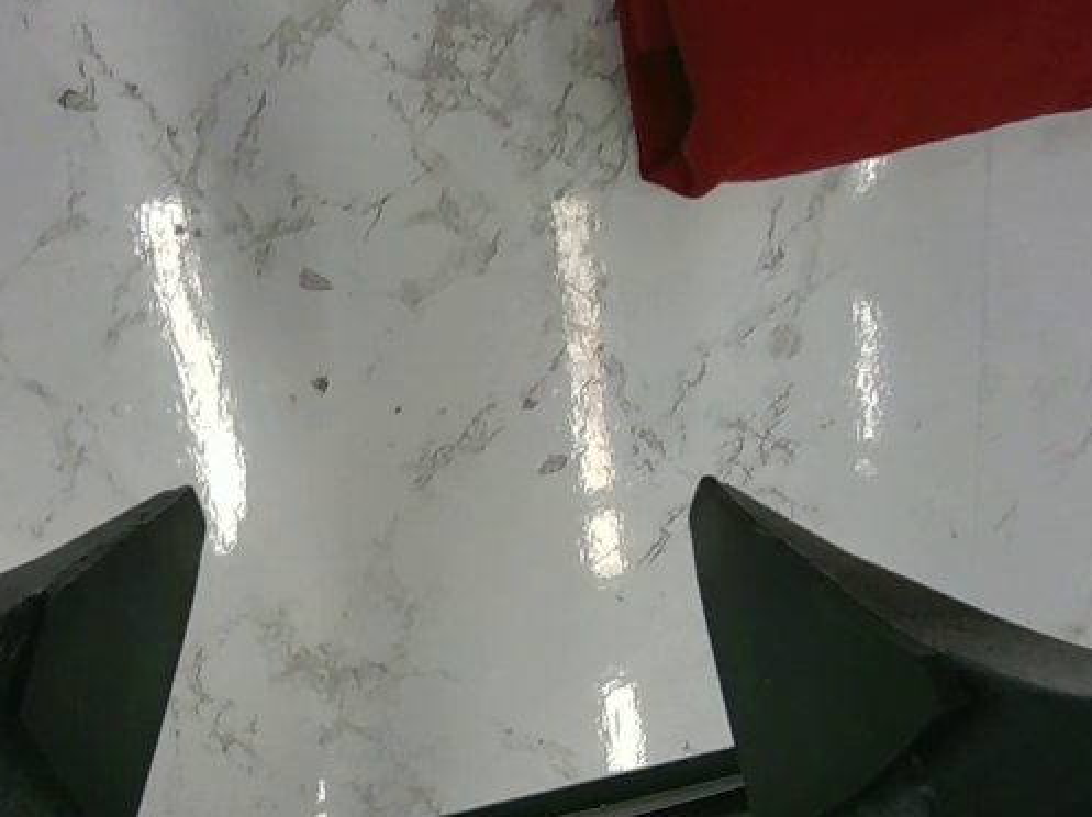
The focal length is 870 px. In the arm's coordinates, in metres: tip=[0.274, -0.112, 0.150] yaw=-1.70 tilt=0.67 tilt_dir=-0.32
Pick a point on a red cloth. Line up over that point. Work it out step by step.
Red cloth: at (818, 18)
Spot straight below the gripper: (383, 362)
Offset right in the image ≈ 0.122 m
Offset up in the image ≈ 0.102 m
Image right, in the arm's axes = (cos(yaw), sin(yaw)) = (cos(-1.70), sin(-1.70)) = (-0.129, -0.992)
Image up, in the arm's axes = (-sin(yaw), cos(yaw)) = (0.992, -0.129)
Move = offset right * image right + offset up * image up = 0.122 * (-0.129, -0.992) + 0.102 * (0.992, -0.129) = (0.085, -0.134) m
Goal = tip + move = (0.274, -0.112) + (0.085, -0.134) = (0.359, -0.246) m
Length of the move = sqrt(0.085^2 + (-0.134)^2) = 0.159 m
Lined up before moving (within 0.02 m)? 0.159 >= 0.02, so no
